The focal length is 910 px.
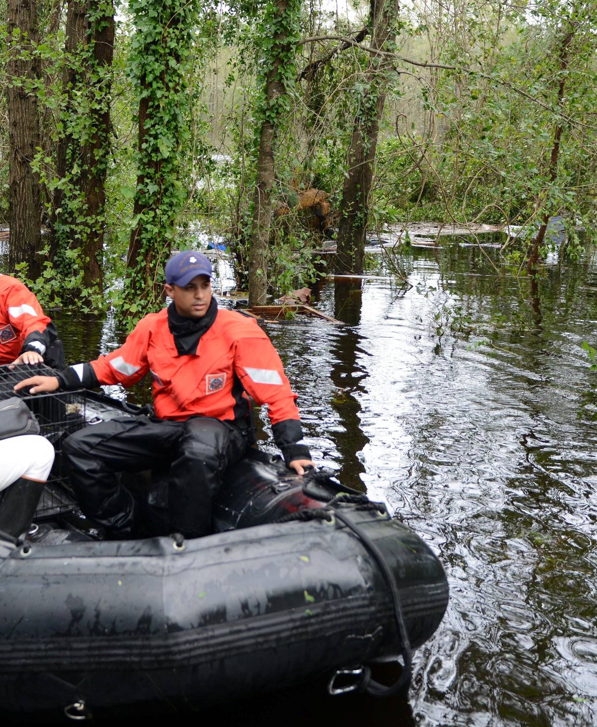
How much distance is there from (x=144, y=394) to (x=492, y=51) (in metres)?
4.90

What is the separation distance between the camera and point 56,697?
9.83 feet

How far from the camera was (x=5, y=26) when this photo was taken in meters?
10.1

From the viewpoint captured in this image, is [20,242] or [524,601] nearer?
[524,601]

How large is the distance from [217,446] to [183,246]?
6.10 metres

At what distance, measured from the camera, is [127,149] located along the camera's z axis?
33.1 ft

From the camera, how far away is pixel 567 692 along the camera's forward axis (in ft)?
11.6

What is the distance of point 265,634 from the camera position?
296 centimetres

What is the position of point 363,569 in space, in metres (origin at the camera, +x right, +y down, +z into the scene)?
(0.22, 0.70, 3.14)

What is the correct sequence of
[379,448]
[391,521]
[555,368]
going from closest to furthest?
[391,521], [379,448], [555,368]

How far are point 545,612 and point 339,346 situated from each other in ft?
18.3

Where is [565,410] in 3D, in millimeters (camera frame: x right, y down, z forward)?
(2154, 380, 7362)

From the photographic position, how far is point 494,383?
8.20 metres

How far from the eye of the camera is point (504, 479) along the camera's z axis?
19.1 ft

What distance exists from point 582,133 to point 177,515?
8431 millimetres

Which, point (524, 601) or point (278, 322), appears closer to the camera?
point (524, 601)

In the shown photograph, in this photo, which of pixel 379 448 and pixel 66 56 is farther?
pixel 66 56

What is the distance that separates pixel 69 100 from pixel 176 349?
724cm

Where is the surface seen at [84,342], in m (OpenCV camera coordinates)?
(-2.15, -0.22, 9.11)

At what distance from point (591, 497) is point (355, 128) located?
28.9 feet

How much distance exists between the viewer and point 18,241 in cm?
1048

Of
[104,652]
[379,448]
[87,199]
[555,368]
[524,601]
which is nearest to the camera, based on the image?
[104,652]

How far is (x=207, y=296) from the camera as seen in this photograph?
13.2ft
